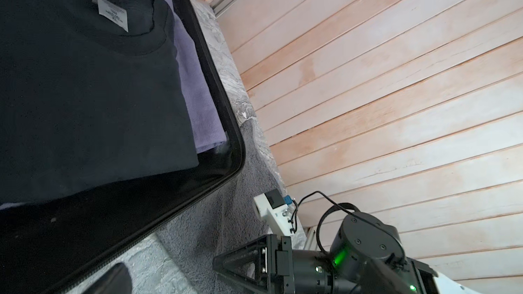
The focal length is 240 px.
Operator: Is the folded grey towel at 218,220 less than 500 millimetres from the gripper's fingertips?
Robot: yes
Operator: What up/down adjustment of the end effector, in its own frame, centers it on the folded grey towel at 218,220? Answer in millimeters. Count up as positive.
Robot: -220
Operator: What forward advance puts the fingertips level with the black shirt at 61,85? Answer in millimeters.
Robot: 133
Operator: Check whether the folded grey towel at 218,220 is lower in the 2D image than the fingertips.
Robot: no
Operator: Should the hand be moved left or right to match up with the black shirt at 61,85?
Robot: left
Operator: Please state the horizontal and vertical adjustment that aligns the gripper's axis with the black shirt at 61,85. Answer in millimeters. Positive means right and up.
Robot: [-149, 37]
